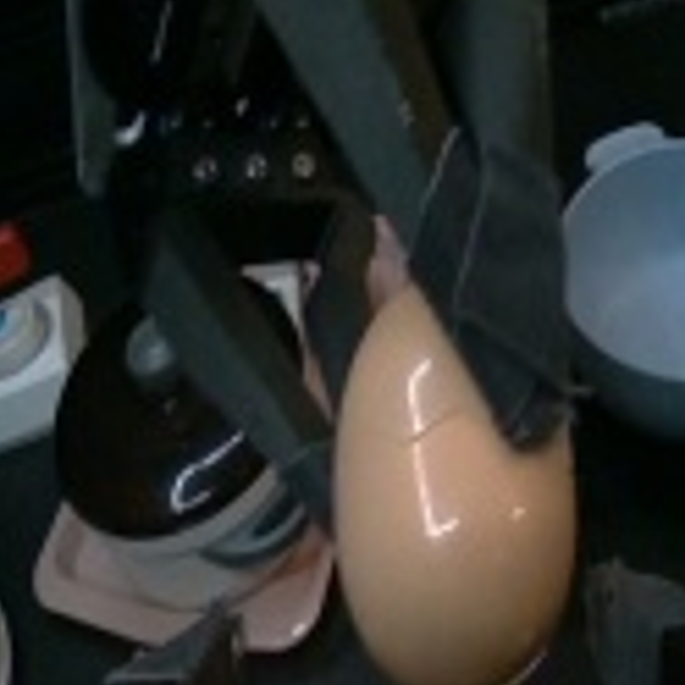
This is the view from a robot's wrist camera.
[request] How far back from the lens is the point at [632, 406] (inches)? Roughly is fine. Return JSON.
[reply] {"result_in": 15}
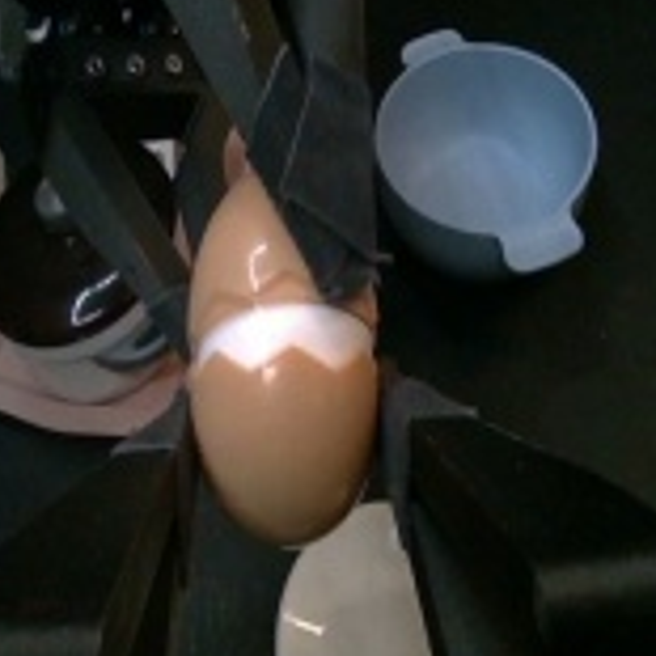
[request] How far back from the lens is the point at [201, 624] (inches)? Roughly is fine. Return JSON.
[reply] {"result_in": 12}
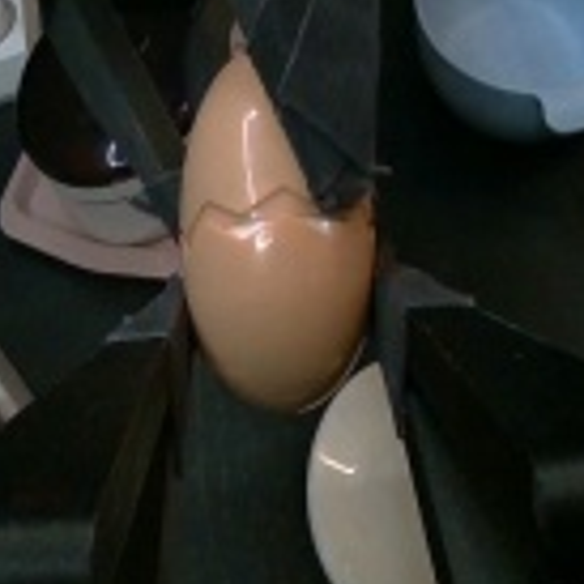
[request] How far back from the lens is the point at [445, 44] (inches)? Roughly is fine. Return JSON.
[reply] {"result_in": 16}
